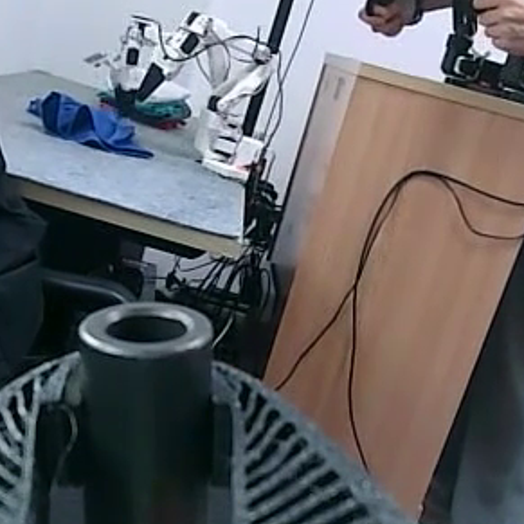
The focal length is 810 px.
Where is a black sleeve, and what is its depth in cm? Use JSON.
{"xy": [144, 429], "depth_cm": 11.7}
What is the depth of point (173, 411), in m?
0.12
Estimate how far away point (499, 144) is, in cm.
100.5
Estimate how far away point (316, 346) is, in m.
1.12
